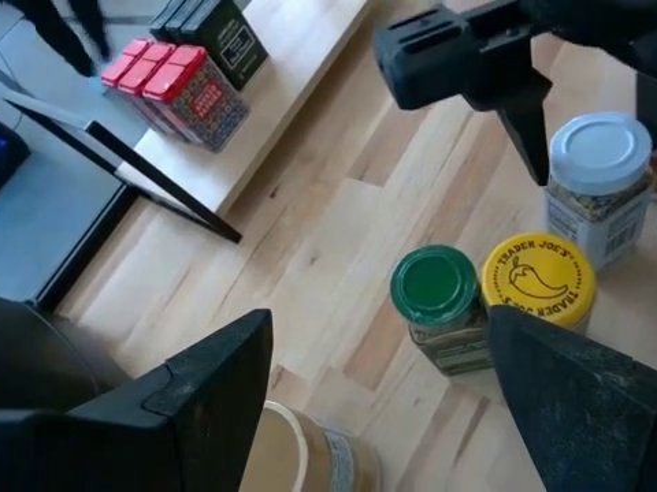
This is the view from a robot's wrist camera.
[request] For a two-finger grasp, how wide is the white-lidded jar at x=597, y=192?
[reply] Around 0.053 meters across.
